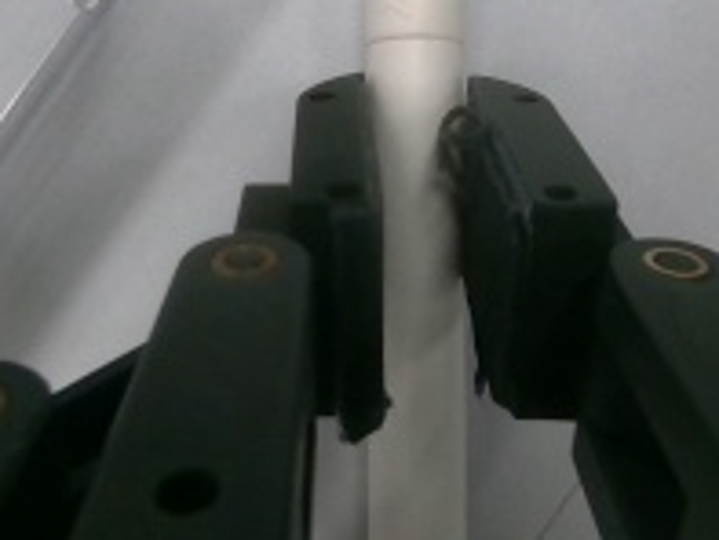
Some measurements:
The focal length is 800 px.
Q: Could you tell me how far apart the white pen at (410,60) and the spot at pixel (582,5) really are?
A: About 3.1 cm
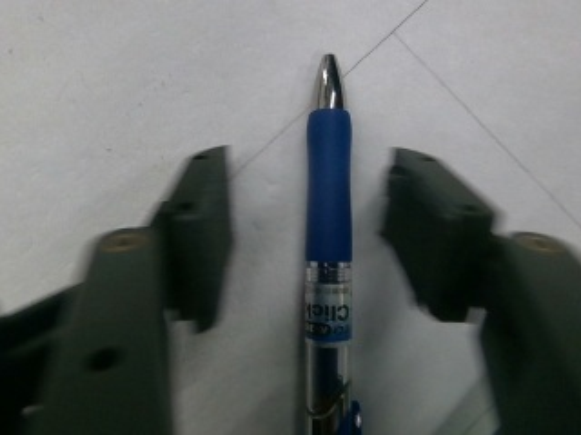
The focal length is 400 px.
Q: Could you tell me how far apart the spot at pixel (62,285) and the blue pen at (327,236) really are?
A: About 7.1 cm
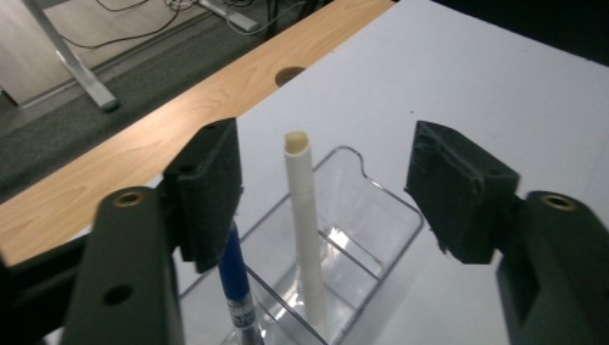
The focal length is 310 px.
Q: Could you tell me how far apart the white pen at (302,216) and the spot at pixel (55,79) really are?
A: About 164.9 cm
